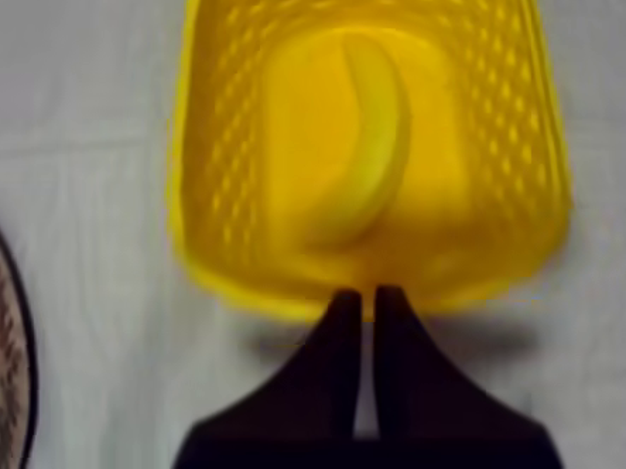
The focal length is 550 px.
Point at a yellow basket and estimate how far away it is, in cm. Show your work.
Pixel: (216, 150)
Endpoints: (173, 129), (561, 129)
Span in the image = 561 − 173 = 388 px
True span ≈ 17.5 cm
Distance = focal length × true span ÷ span in the image = 550 × 17.5 ÷ 388 = 24.8 cm
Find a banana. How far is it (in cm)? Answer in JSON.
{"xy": [365, 150], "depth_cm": 34.0}
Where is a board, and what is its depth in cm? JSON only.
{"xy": [12, 305], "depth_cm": 30.7}
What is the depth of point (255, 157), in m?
0.322
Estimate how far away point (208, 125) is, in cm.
25.8
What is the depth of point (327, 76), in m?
0.354
